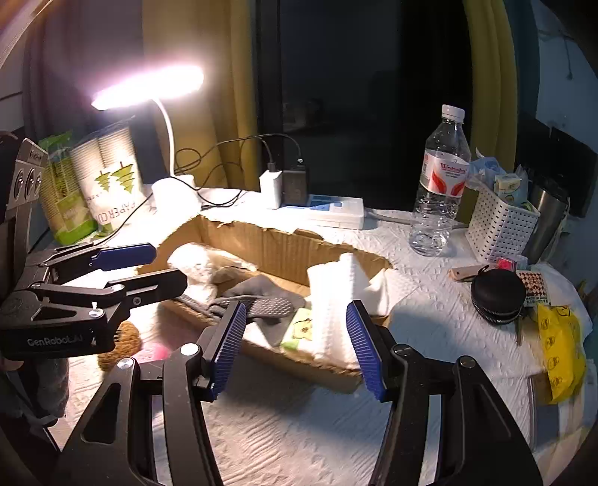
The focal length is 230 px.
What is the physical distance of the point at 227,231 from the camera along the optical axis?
0.963ft

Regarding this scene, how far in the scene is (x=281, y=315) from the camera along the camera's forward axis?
227 mm

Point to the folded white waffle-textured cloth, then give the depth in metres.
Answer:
(333,299), 0.189 metres

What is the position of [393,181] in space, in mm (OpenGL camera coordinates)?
(350, 228, -756)

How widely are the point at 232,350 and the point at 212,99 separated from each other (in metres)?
0.590

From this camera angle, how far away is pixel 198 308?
0.186m

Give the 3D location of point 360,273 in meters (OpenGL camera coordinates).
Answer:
(0.057, -0.026, -0.199)

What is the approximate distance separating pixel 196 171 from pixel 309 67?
1.578 ft

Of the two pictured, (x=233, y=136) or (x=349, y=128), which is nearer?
(x=233, y=136)

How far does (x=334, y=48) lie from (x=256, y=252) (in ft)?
2.279

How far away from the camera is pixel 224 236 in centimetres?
30.0

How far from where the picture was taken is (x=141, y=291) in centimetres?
10.5

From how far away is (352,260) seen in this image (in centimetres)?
19.8

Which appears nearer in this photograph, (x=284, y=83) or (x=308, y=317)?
(x=308, y=317)

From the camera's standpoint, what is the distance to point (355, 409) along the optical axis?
0.531ft

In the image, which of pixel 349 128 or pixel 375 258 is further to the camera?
pixel 349 128

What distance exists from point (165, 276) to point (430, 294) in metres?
0.292

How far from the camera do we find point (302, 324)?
8.05 inches
